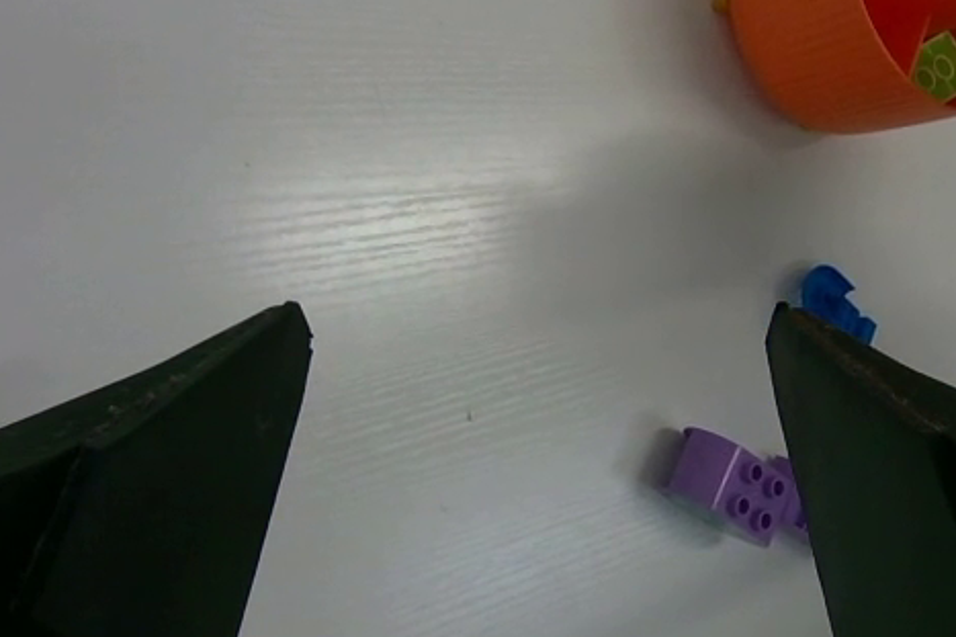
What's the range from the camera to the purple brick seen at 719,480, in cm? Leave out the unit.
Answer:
35.6
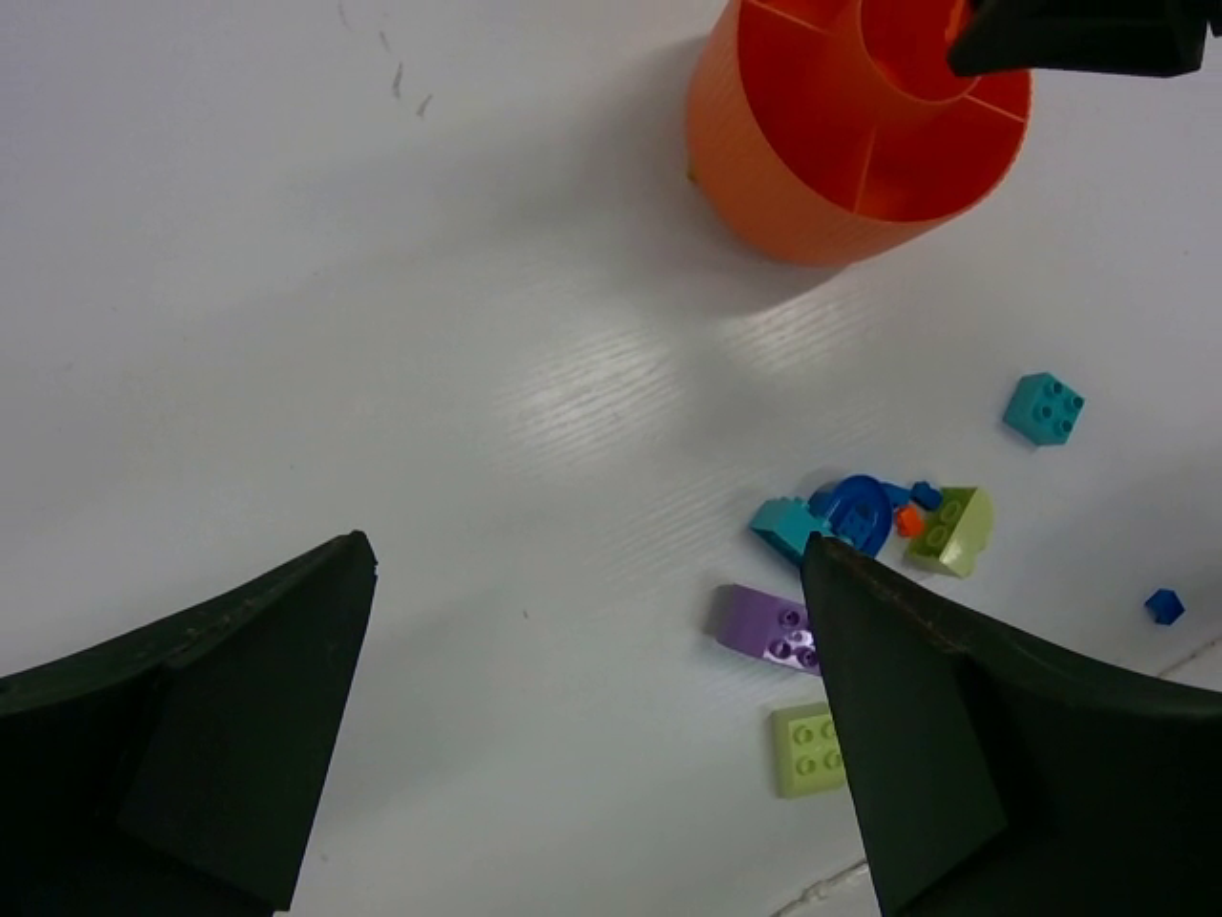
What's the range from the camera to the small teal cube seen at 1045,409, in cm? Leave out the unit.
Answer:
43.0
